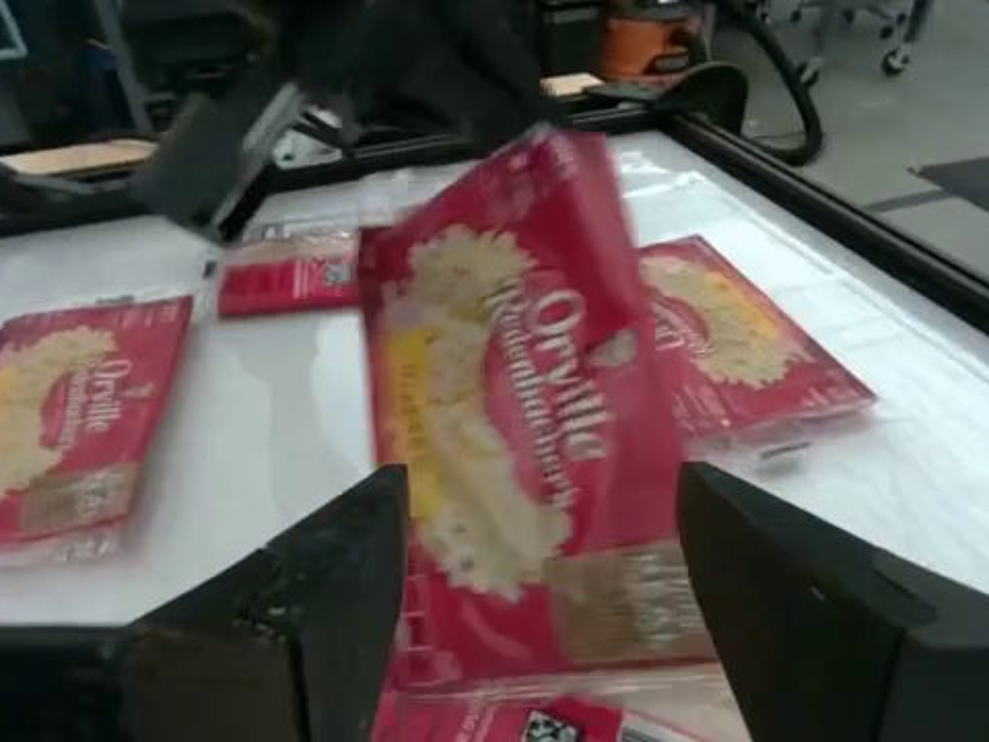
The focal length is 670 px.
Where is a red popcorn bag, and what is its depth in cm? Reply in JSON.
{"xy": [522, 402], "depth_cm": 18.9}
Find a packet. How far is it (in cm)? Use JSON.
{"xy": [755, 380], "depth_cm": 30.0}
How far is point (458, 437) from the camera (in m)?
0.20
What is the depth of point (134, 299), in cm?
38.5
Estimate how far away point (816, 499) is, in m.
0.27
